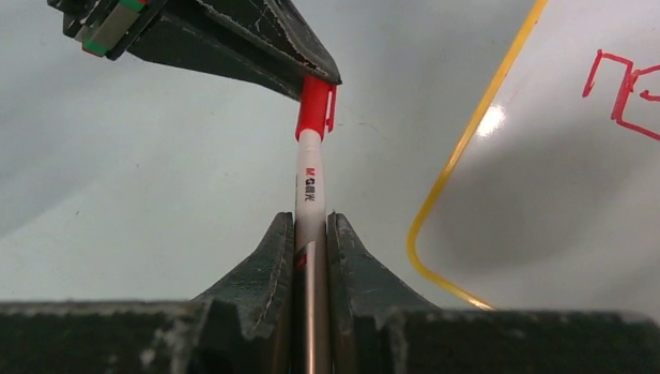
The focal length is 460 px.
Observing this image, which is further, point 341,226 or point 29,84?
point 29,84

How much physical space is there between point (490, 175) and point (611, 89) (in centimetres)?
8.0

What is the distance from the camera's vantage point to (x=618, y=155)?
0.264m

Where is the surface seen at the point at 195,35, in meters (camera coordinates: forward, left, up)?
(0.156, 0.047, 0.052)

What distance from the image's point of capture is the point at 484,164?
0.925 ft

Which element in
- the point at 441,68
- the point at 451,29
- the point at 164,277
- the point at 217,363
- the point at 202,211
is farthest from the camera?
the point at 451,29

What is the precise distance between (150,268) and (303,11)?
288 millimetres

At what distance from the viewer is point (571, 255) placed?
0.280 m

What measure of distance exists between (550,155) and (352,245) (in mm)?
206

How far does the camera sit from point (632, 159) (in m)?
0.262

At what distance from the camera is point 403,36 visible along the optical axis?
17.82 inches

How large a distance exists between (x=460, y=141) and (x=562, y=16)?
0.290 ft

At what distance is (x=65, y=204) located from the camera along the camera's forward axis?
1.019ft

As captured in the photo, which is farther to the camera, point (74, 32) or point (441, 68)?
point (441, 68)

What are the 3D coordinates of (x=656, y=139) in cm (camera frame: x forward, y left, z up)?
(25.8, -18.0, 2.6)

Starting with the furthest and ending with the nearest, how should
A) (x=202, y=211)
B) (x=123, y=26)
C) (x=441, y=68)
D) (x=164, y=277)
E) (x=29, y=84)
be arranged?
1. (x=441, y=68)
2. (x=29, y=84)
3. (x=202, y=211)
4. (x=164, y=277)
5. (x=123, y=26)

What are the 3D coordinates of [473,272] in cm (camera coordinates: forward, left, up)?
(29.6, -9.0, -5.4)

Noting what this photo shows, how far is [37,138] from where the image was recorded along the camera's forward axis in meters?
0.332

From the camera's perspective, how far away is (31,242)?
0.293 meters

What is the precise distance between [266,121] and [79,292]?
0.182 m

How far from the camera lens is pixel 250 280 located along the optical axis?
0.090 meters

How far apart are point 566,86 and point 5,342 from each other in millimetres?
288
